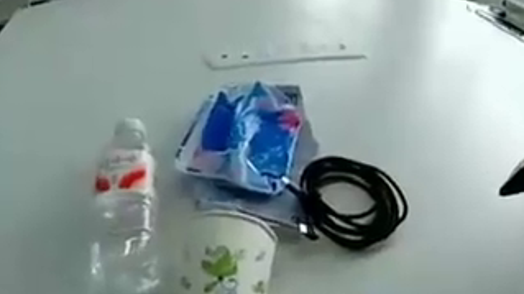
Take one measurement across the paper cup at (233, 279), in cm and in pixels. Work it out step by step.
True size ≈ 5.9 cm
Edges: (179, 271), (268, 285)
Size in the image = √((268 - 179)² + (285 - 271)²) = 90 px
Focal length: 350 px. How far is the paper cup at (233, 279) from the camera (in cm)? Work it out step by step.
Distance from the camera = focal length · true size / size in the image = 350 · 5.9 / 90 = 22.9 cm
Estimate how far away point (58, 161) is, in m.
0.365
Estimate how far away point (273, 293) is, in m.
0.258
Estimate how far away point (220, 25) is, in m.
0.643
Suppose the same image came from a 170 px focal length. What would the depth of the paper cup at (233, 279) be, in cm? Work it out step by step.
Distance from the camera = focal length · true size / size in the image = 170 · 5.9 / 90 = 11.1 cm
